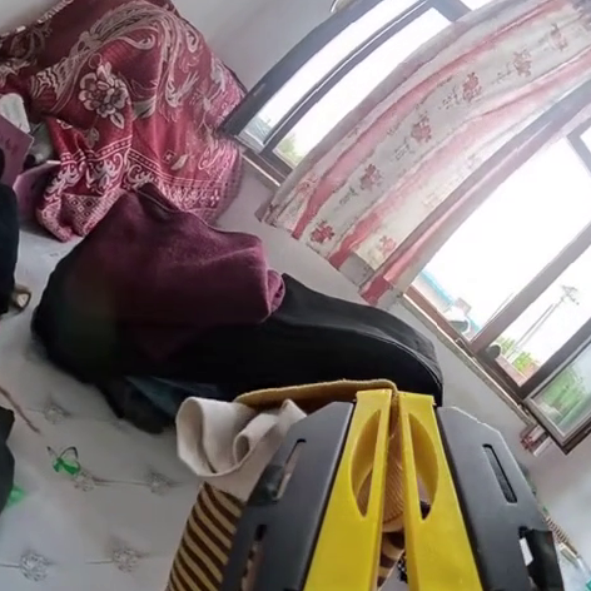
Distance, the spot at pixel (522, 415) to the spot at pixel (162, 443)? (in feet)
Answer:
6.5
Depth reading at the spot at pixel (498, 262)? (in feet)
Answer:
6.1
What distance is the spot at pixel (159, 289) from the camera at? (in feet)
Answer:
1.9
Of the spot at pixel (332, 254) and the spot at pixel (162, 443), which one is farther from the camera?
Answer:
spot at pixel (332, 254)
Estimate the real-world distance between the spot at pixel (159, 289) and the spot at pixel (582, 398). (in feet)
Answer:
7.3
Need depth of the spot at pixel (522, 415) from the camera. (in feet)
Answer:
5.5
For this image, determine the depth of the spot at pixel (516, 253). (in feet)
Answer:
6.0
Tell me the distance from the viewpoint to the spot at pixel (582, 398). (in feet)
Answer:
5.1
